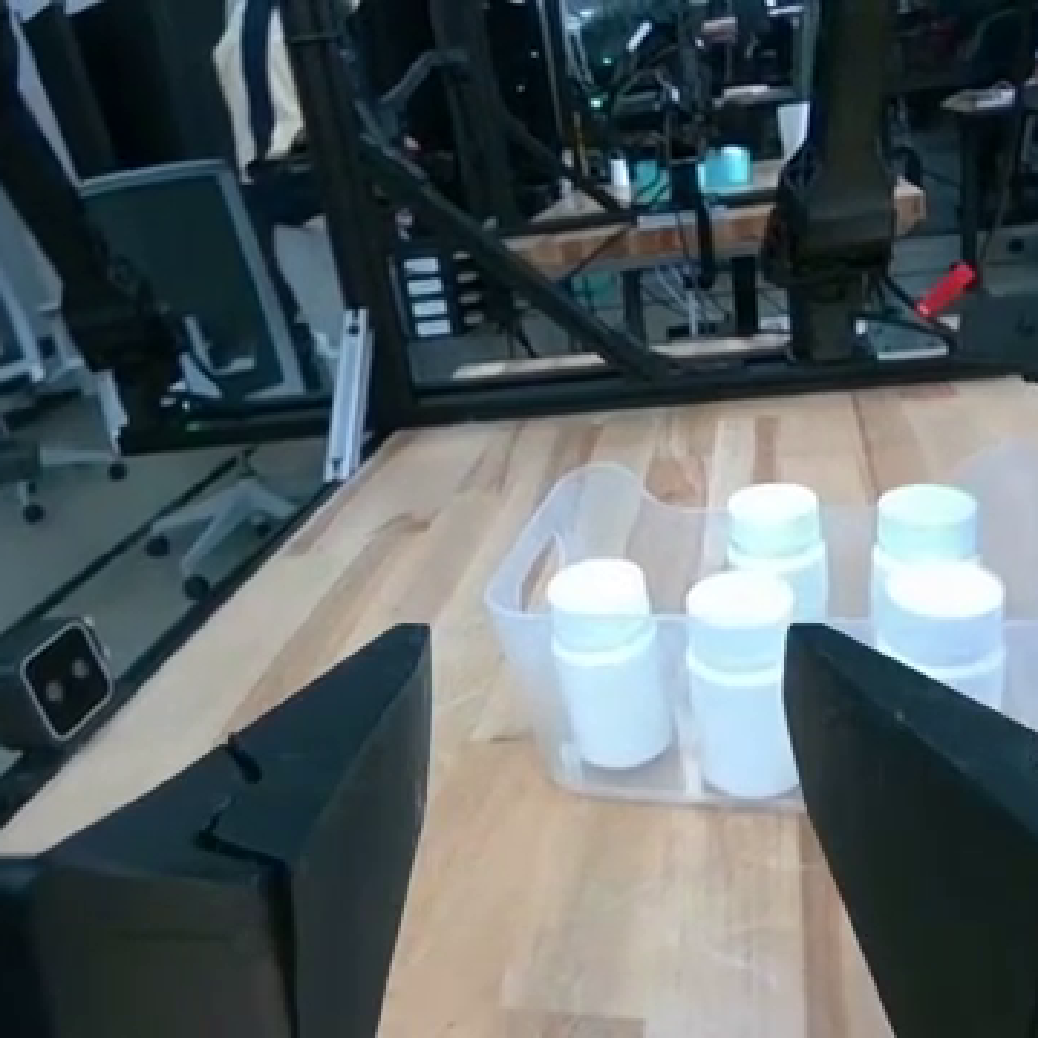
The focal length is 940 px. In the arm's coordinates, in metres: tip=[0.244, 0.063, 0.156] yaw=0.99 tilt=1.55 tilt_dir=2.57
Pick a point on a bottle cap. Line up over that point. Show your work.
Bottle cap: at (926, 514)
Spot straight below the gripper: below the picture
Error right in the picture ~ 0.096 m
Error up in the picture ~ 0.177 m
Picture right, in the arm's axes = (cos(yaw), sin(yaw)) = (cos(0.99), sin(0.99)) = (0.549, 0.836)
Picture up, in the arm's axes = (-sin(yaw), cos(yaw)) = (-0.836, 0.549)
Move = error right * picture right + error up * picture up = 0.096 * (0.549, 0.836) + 0.177 * (-0.836, 0.549) = (-0.095, 0.177) m
Goal = tip + move = (0.244, 0.063) + (-0.095, 0.177) = (0.149, 0.240) m
Length of the move = sqrt((-0.095)**2 + 0.177**2) = 0.201 m
Lined up to begin with (within 0.02 m)? 0.201 >= 0.02, so no
